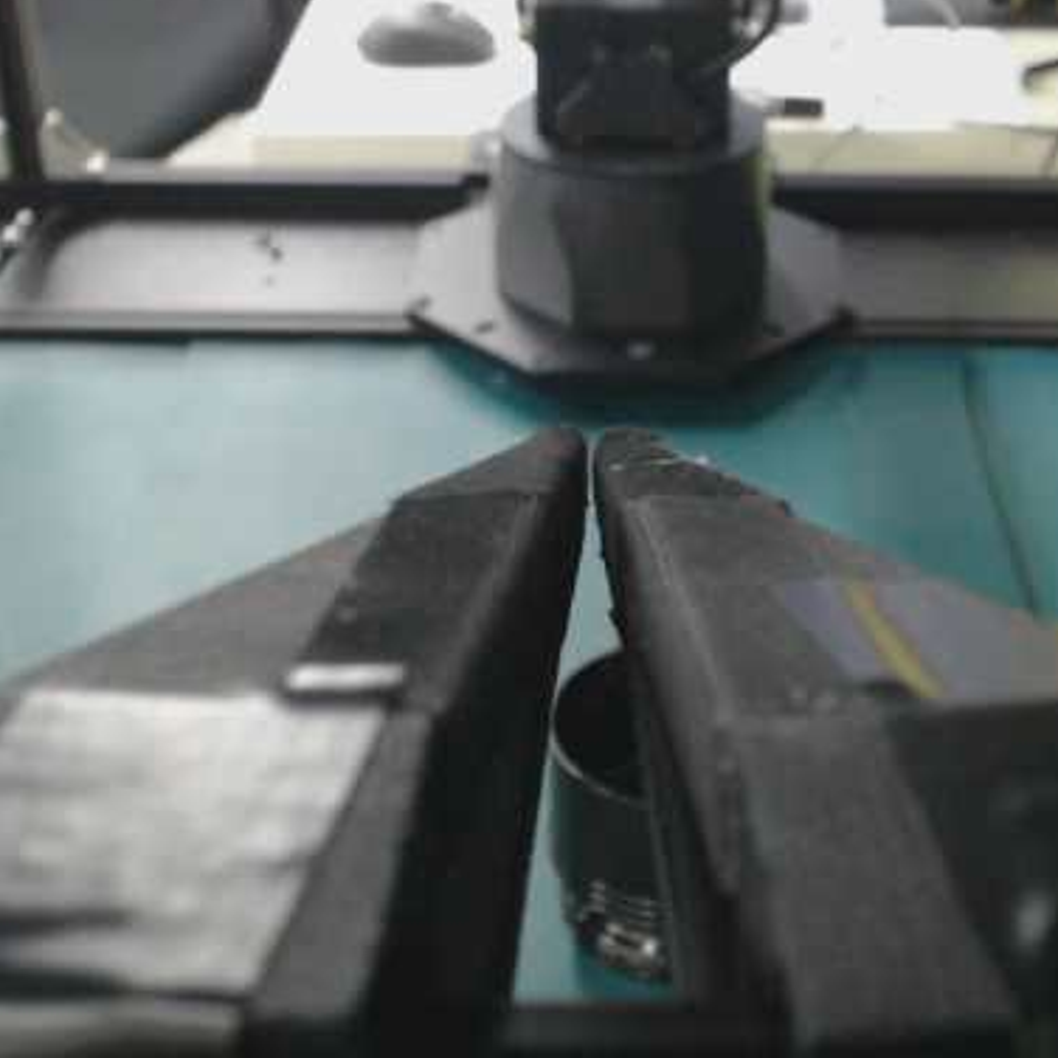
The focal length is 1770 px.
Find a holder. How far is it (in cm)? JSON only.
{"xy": [600, 789], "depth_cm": 43.9}
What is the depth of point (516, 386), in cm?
80.0
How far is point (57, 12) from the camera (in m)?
2.15
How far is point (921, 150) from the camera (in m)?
1.18
